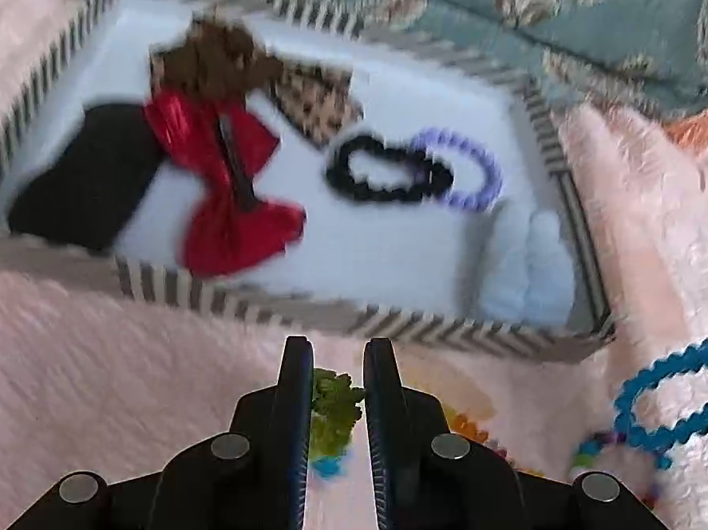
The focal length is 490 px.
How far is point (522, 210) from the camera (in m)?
0.27
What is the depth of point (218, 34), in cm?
27.6
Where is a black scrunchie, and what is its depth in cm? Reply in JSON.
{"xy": [431, 182], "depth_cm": 28.0}
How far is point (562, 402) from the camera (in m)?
0.24
